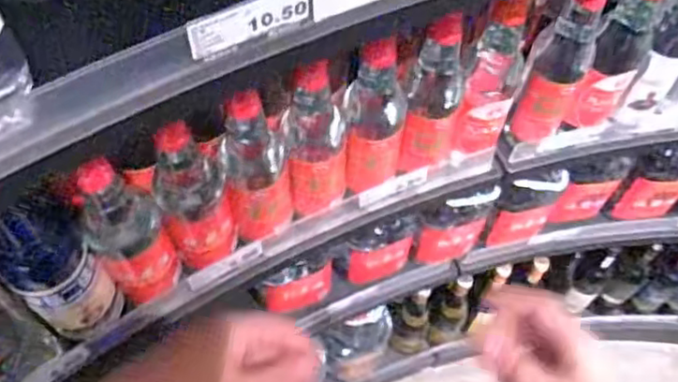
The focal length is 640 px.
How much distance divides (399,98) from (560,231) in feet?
1.811

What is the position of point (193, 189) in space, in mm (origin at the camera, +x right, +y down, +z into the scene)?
(-143, -1, 630)

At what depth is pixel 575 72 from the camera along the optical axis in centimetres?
72.5

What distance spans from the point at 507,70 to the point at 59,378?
0.577 metres

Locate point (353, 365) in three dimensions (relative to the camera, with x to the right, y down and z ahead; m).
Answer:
(0.029, 0.350, 1.286)

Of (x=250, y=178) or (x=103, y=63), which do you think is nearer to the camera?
(x=103, y=63)

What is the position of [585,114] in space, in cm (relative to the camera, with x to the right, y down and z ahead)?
(30.3, -9.4, 78.9)

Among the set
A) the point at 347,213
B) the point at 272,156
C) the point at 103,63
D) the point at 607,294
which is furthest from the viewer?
the point at 607,294

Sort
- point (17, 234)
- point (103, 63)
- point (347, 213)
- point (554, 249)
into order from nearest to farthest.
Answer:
1. point (103, 63)
2. point (17, 234)
3. point (347, 213)
4. point (554, 249)

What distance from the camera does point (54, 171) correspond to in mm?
532

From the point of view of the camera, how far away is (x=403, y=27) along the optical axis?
0.608 m

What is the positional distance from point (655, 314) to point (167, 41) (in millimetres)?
1227

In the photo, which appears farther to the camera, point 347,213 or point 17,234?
point 347,213

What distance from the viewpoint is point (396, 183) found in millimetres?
772

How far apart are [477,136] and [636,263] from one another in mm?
640

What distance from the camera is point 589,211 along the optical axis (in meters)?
1.083

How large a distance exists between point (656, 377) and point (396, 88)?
114.7cm

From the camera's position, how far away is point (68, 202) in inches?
21.70

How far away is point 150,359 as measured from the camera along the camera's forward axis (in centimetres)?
72.5

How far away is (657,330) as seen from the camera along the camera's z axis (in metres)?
1.377

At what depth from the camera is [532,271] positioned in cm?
116.7

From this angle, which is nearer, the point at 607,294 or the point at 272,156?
the point at 272,156

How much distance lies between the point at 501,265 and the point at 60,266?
2.591 ft
